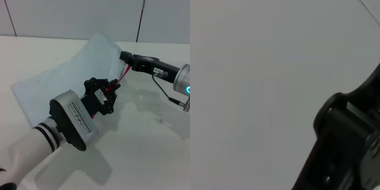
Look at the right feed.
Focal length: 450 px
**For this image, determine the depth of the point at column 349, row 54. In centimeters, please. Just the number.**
56.6

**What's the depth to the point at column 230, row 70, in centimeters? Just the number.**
46.4

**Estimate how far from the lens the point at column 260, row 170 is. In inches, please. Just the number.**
17.5

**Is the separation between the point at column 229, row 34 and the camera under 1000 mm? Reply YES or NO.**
YES

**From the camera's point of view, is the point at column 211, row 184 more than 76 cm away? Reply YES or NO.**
NO

